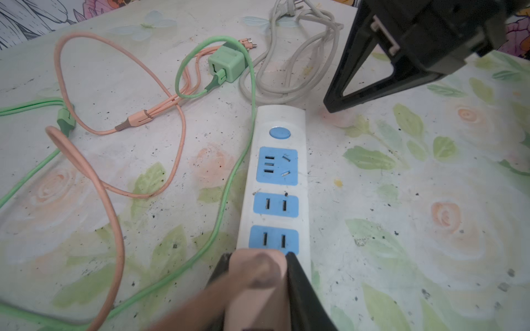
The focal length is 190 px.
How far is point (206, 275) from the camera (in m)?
0.143
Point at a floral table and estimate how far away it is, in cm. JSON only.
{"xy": [401, 200], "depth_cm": 17.5}
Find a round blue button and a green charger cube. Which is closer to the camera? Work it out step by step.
Round blue button: at (280, 133), depth ≈ 17.5 cm
Green charger cube: at (226, 61), depth ≈ 24.7 cm
Comparison: 17.5 < 24.7
Answer: round blue button
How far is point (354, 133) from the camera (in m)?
0.216
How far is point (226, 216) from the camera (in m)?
0.166
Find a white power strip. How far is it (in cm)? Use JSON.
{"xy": [275, 187], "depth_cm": 14.6}
